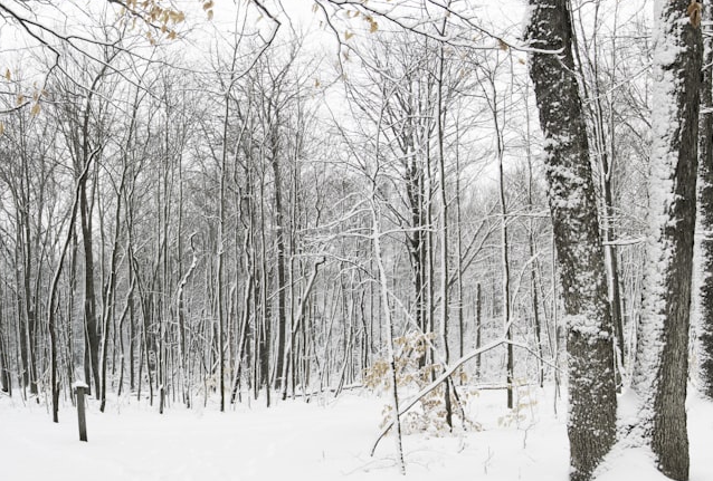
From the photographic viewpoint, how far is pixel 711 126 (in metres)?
8.26

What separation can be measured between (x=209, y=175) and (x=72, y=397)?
834cm

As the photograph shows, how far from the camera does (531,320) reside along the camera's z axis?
95.2ft

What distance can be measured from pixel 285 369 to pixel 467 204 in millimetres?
13047

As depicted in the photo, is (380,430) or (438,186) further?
(438,186)

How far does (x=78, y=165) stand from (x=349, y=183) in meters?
8.61

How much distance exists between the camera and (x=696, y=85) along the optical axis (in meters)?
4.95

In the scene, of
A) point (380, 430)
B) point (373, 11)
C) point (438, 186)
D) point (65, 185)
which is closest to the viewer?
point (373, 11)

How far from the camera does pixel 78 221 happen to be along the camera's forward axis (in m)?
27.5

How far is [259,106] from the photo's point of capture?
18000 mm

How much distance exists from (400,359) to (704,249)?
14.0 ft

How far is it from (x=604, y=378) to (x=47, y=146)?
841 inches

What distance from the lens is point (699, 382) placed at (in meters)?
8.66

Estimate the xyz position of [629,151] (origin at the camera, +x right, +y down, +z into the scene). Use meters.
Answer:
(8.63, -2.80, 20.46)

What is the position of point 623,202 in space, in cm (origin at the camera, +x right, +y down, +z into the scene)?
(879, -121, 2122)

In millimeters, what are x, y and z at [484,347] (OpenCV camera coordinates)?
(1216, 1040, 5899)

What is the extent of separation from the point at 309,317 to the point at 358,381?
3.19m

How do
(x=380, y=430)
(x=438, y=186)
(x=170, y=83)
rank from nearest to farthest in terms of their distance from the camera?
(x=380, y=430) → (x=438, y=186) → (x=170, y=83)

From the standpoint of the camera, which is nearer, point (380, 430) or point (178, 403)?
point (380, 430)

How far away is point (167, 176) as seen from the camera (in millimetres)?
18912

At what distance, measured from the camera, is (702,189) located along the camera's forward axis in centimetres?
847

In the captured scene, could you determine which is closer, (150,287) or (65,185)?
(150,287)

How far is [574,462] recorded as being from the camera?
4.68 meters
